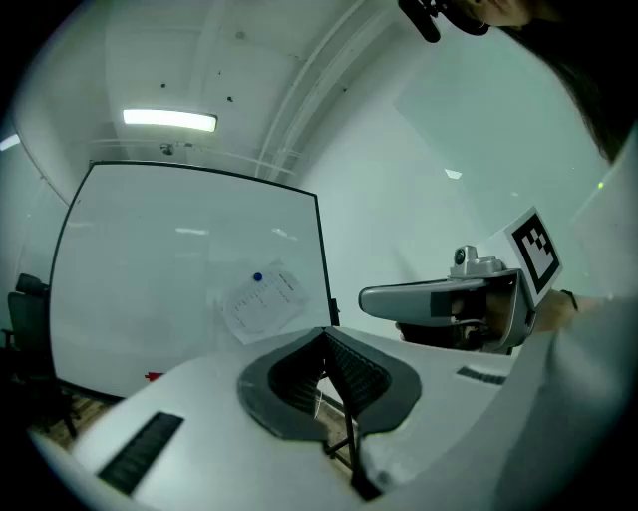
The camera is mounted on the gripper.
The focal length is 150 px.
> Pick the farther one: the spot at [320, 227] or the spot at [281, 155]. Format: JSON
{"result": "spot at [281, 155]"}
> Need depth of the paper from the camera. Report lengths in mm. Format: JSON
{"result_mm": 506}
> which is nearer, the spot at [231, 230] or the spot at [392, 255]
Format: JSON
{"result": "spot at [231, 230]"}
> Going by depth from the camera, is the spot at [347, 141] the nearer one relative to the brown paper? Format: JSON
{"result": null}
